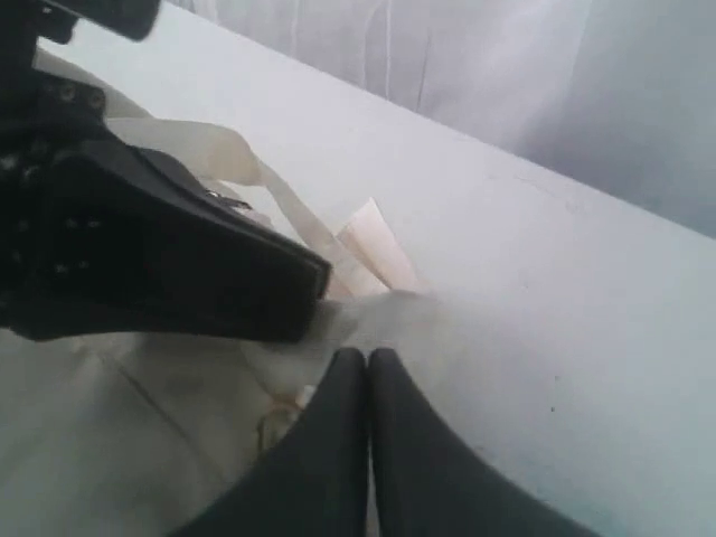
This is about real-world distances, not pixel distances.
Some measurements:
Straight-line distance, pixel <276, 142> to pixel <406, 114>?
Approximately 5.0 in.
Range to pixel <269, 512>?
Its depth is about 2.5 in.
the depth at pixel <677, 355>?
13.9 in, roughly.
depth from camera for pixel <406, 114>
Approximately 20.9 in.
